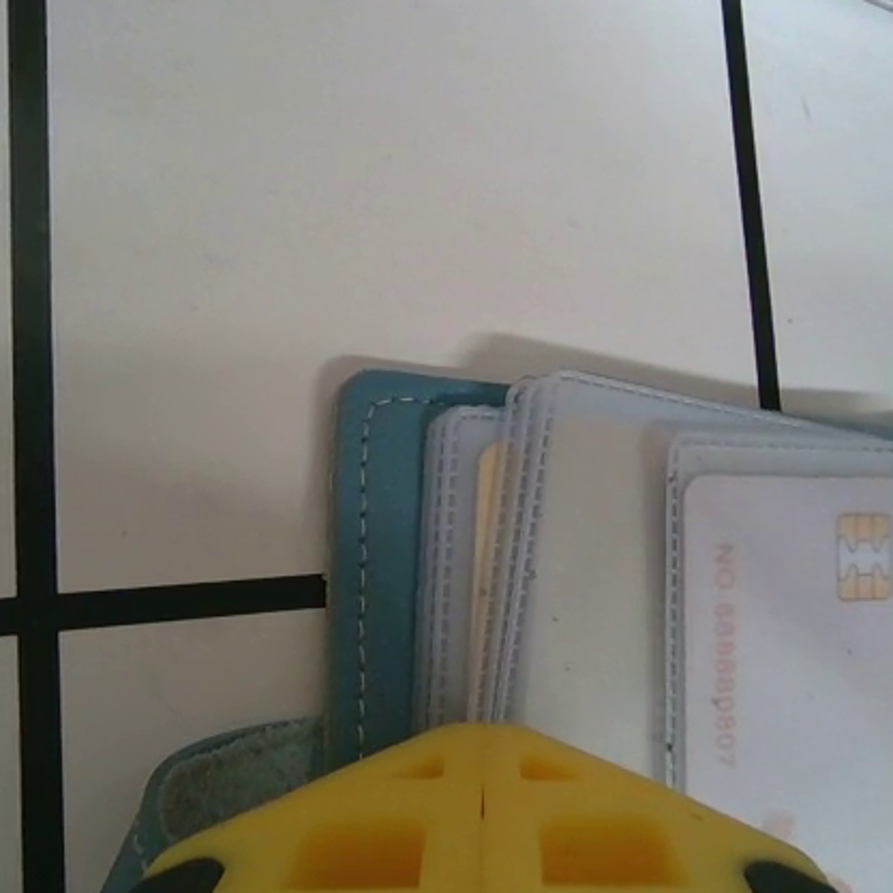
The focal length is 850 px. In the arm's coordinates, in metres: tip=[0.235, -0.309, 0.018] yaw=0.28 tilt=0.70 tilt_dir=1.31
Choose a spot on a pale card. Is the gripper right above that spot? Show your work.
Pale card: at (851, 647)
Spot straight below the gripper: (447, 747)
Offset right in the picture: about 0.050 m
Offset up in the picture: about 0.012 m
Picture right, in the arm's axes = (cos(yaw), sin(yaw)) = (cos(0.28), sin(0.28)) = (0.961, 0.276)
Picture up, in the arm's axes = (-sin(yaw), cos(yaw)) = (-0.276, 0.961)
Move = offset right * picture right + offset up * picture up = 0.050 * (0.961, 0.276) + 0.012 * (-0.276, 0.961) = (0.045, 0.025) m
New position = tip + move = (0.235, -0.309) + (0.045, 0.025) = (0.280, -0.284) m
Distance to move = sqrt(0.045^2 + 0.025^2) = 0.051 m
Lined up (within 0.02 m)? 0.051 >= 0.02, so no
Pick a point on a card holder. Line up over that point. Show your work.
Card holder: at (352, 562)
Spot straight below the gripper: (447, 747)
Offset right in the picture: about -0.012 m
Offset up in the picture: about 0.022 m
Picture right, in the arm's axes = (cos(yaw), sin(yaw)) = (cos(0.28), sin(0.28)) = (0.961, 0.276)
Picture up, in the arm's axes = (-sin(yaw), cos(yaw)) = (-0.276, 0.961)
Move = offset right * picture right + offset up * picture up = -0.012 * (0.961, 0.276) + 0.022 * (-0.276, 0.961) = (-0.018, 0.018) m
New position = tip + move = (0.235, -0.309) + (-0.018, 0.018) = (0.217, -0.291) m
Distance to move = sqrt((-0.018)^2 + 0.018^2) = 0.025 m
Lined up before the move (within 0.02 m)? 0.025 >= 0.02, so no
